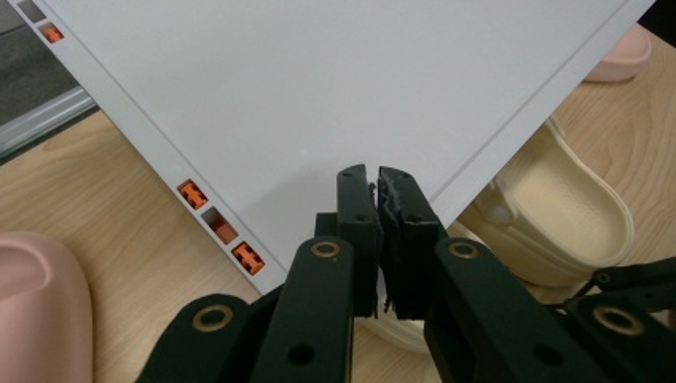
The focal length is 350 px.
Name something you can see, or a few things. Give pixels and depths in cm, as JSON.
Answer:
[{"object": "white shelf", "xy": [319, 88], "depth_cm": 12.7}]

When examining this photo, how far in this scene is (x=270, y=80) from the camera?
0.126 meters

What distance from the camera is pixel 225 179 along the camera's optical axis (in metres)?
0.111

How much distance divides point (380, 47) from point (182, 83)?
2.99 inches

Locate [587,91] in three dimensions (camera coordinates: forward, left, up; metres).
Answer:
(0.375, -0.272, 0.109)

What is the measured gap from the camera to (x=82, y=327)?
0.725ft

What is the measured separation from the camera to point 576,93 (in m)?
0.372

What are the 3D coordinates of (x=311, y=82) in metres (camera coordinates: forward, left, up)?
(0.128, 0.010, 0.041)

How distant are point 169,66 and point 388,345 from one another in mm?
228

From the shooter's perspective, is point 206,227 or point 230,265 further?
point 230,265

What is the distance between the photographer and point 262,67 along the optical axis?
0.419ft

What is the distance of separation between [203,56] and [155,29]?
0.072ft

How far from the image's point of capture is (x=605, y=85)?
0.381 meters

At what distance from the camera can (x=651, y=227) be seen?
0.317 metres

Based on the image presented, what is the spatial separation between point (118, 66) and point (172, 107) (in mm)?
27

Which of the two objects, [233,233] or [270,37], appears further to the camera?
[270,37]

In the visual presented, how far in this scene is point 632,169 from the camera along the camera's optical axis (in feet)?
1.116

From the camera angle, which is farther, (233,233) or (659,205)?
(659,205)
